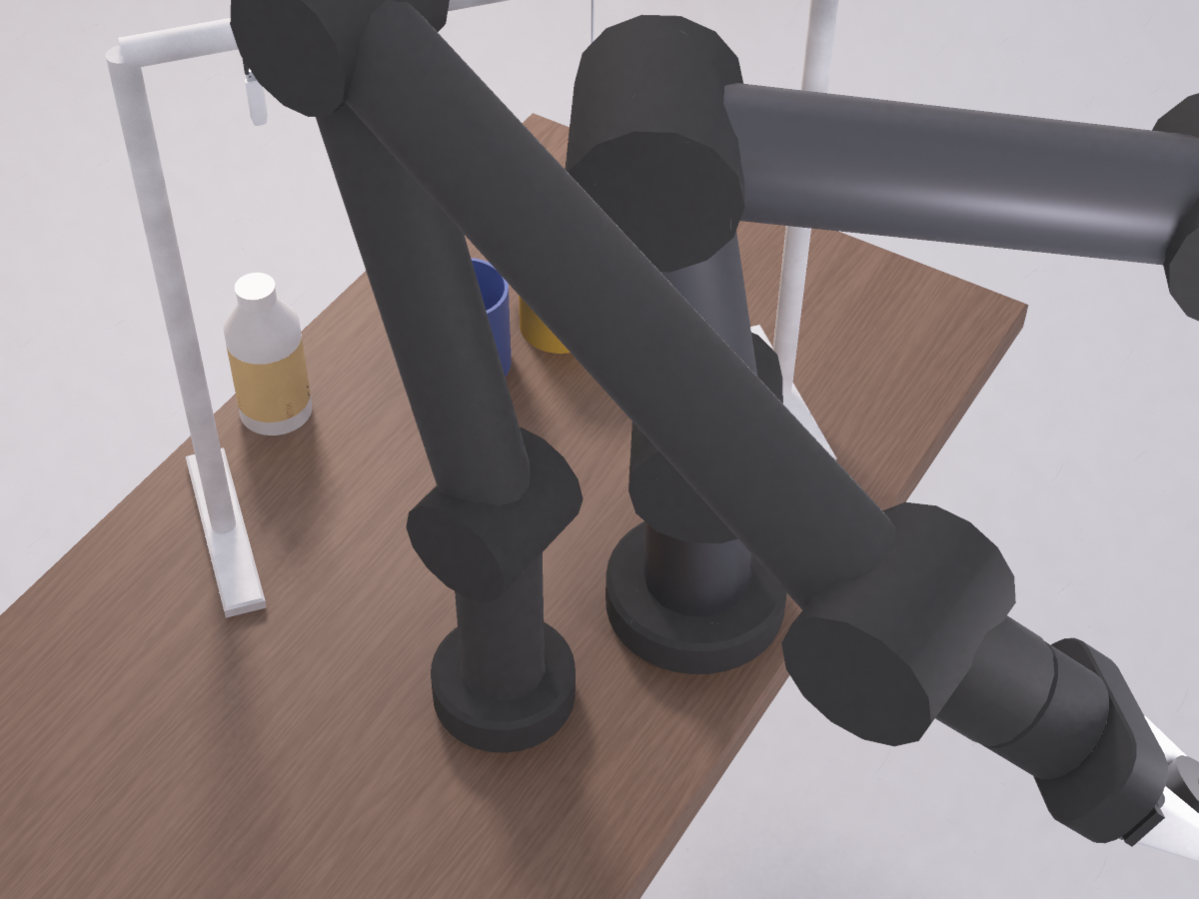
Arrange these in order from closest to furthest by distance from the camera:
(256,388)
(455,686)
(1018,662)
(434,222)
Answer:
(1018,662)
(434,222)
(455,686)
(256,388)

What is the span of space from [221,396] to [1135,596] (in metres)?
1.212

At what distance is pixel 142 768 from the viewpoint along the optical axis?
4.112 ft

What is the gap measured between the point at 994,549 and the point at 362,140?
38.4cm

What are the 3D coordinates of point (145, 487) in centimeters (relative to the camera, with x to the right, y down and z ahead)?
(-35.1, 3.0, 142.7)

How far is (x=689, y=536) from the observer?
121.4cm

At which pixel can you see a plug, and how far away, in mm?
(256,100), 1127 mm

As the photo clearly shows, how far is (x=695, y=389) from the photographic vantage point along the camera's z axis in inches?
33.43

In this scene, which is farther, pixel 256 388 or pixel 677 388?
pixel 256 388

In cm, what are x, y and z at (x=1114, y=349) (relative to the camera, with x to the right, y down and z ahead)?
(71.4, -13.9, 255.6)

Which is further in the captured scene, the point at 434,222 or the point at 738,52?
the point at 738,52

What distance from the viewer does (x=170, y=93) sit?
2.938 m

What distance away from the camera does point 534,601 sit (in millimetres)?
1191

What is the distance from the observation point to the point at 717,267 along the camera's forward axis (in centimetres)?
107.7

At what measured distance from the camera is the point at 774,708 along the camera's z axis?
214.1cm

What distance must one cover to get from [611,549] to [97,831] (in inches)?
16.53

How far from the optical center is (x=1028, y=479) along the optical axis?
238.8 cm

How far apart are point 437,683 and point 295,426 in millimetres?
303
